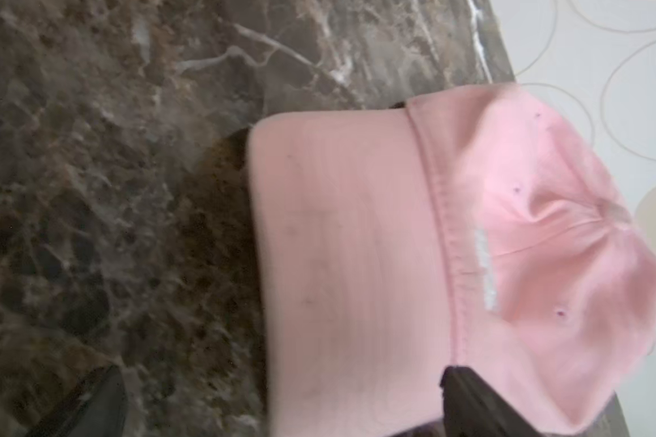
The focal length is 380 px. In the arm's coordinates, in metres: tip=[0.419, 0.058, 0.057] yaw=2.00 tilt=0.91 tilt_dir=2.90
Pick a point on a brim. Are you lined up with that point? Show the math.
Brim: pixel (350, 258)
Where the gripper would land if lowered vertically: (197, 347)
Offset right in the picture ≈ 0.035 m
Offset up in the picture ≈ 0.028 m
Picture right, in the arm's axes = (cos(yaw), sin(yaw)) = (cos(2.00), sin(2.00)) = (-0.416, 0.909)
Picture up, in the arm's axes = (-sin(yaw), cos(yaw)) = (-0.909, -0.416)
Move = offset right × picture right + offset up × picture up = 0.035 × (-0.416, 0.909) + 0.028 × (-0.909, -0.416) = (-0.040, 0.020) m
Target = tip + move = (0.419, 0.058) + (-0.040, 0.020) = (0.379, 0.078) m
Distance to move = √((-0.040)² + 0.020²) = 0.045 m
Lined up (within 0.02 m)? 0.045 ≥ 0.02, so no
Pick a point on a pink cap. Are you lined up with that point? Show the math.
Pink cap: pixel (452, 244)
Where the gripper would land if lowered vertically: (197, 347)
Offset right in the picture ≈ 0.076 m
Offset up in the picture ≈ 0.032 m
Picture right, in the arm's axes = (cos(yaw), sin(yaw)) = (cos(2.00), sin(2.00)) = (-0.416, 0.909)
Picture up, in the arm's axes = (-sin(yaw), cos(yaw)) = (-0.909, -0.416)
Move = offset right × picture right + offset up × picture up = 0.076 × (-0.416, 0.909) + 0.032 × (-0.909, -0.416) = (-0.061, 0.056) m
Target = tip + move = (0.419, 0.058) + (-0.061, 0.056) = (0.358, 0.114) m
Distance to move = √((-0.061)² + 0.056²) = 0.083 m
Lined up (within 0.02 m)? 0.083 ≥ 0.02, so no
